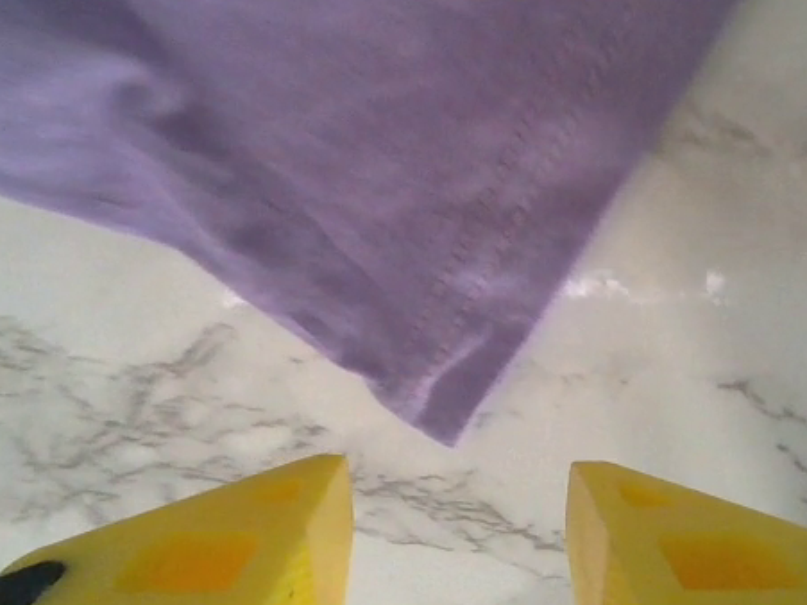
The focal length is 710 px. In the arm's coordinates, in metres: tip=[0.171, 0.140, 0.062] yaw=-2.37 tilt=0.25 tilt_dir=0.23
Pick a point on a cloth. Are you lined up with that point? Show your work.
Cloth: pixel (355, 45)
Going straight down, the gripper lands at: (515, 333)
Error right in the picture ≈ -0.030 m
Error up in the picture ≈ 0.055 m
Picture right, in the arm's axes = (cos(yaw), sin(yaw)) = (cos(-2.37), sin(-2.37)) = (-0.717, -0.697)
Picture up, in the arm's axes = (-sin(yaw), cos(yaw)) = (0.697, -0.717)
Move = error right × picture right + error up × picture up = -0.030 × (-0.717, -0.697) + 0.055 × (0.697, -0.717) = (0.060, -0.019) m
Goal = tip + move = (0.171, 0.140) + (0.060, -0.019) = (0.231, 0.121) m
Length of the move = √(0.060² + (-0.019)²) = 0.063 m
Lined up (within 0.02 m)? 0.063 ≥ 0.02, so no
